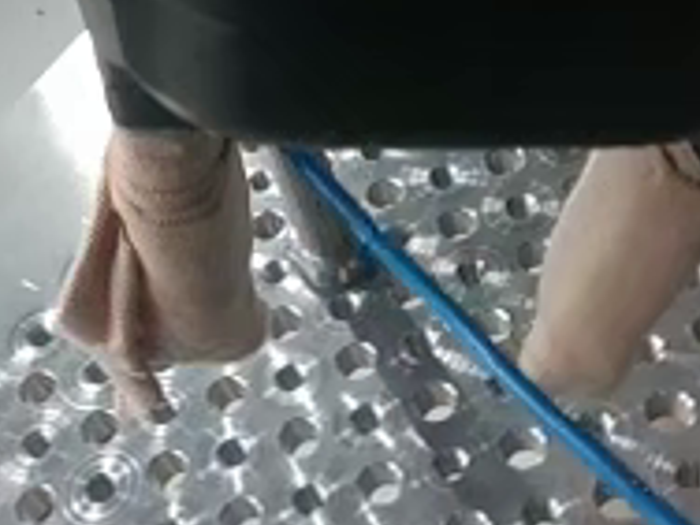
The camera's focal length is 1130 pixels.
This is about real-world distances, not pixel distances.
<question>Please estimate how far point (150, 452) lies from point (31, 132). No need to be exact.</question>
<answer>11 cm</answer>
<question>How far does the camera sit from point (612, 418)? No need to be exact.</question>
<answer>22 cm</answer>
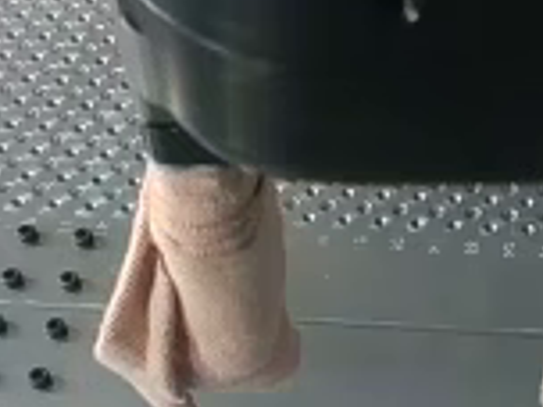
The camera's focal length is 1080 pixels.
<question>Please estimate how far point (337, 240) lies from point (19, 230). No need to be exact.</question>
<answer>17 cm</answer>
<question>How far does the camera sit from point (19, 230)? No need to be exact.</question>
<answer>61 cm</answer>
